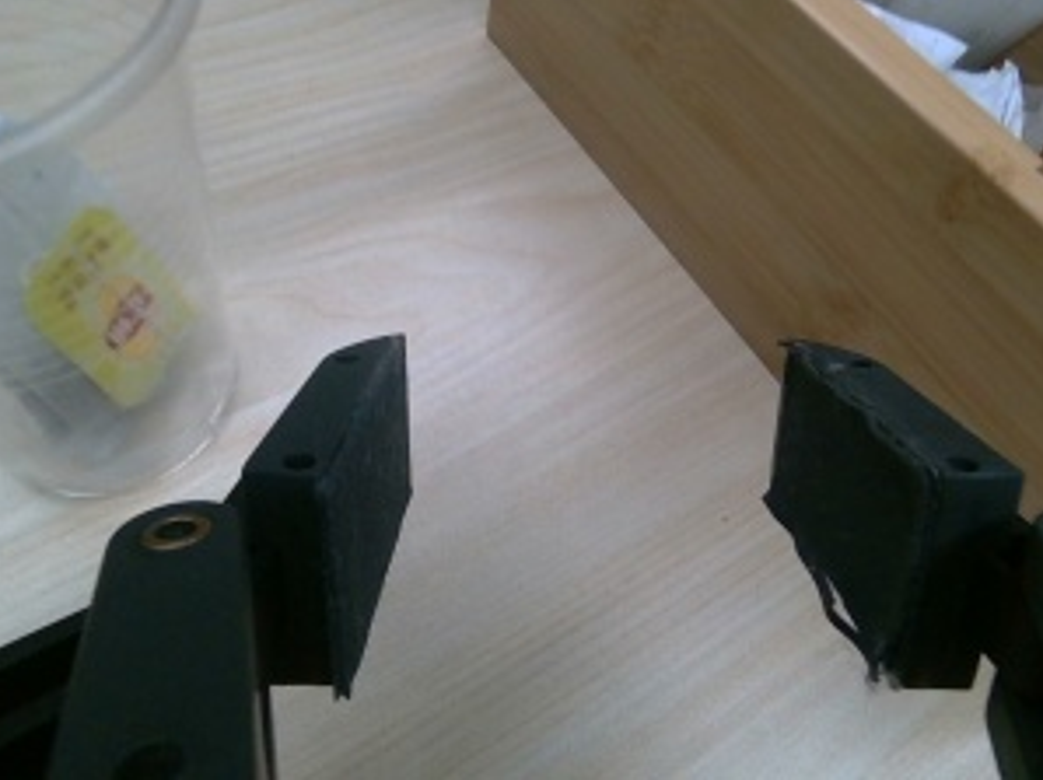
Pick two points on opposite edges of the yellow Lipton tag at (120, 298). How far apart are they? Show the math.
Actual size ≈ 1.8 cm
Edges: (64, 355), (158, 261)
Apparent size = √((158 − 64)² + (355 − 261)²) = 133 px
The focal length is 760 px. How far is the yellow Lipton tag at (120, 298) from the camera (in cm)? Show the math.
Depth = focal length × actual size ÷ apparent size = 760 × 1.8 ÷ 133 = 10.3 cm
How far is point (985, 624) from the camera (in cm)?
7.2
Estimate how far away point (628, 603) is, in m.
0.154
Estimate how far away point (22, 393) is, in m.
0.108
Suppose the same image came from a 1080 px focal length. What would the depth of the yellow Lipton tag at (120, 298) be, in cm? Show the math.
Depth = focal length × actual size ÷ apparent size = 1080 × 1.8 ÷ 133 = 14.6 cm
